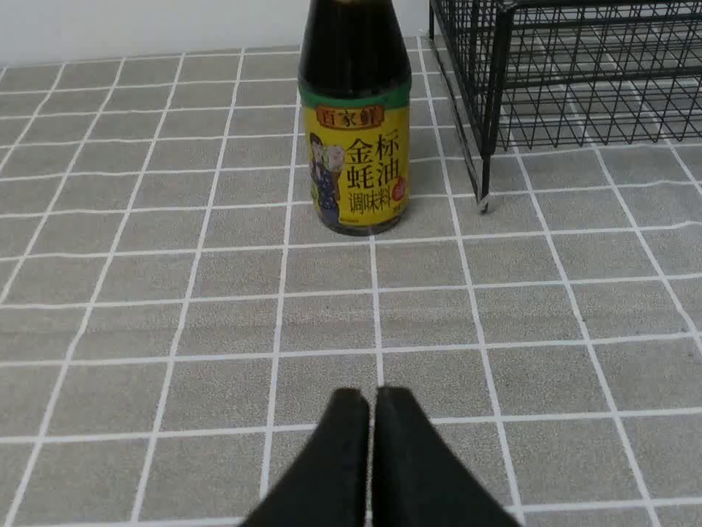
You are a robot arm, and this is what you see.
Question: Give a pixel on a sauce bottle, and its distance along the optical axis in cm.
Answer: (359, 146), 33.5 centimetres

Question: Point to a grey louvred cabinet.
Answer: There isn't a grey louvred cabinet in this view.

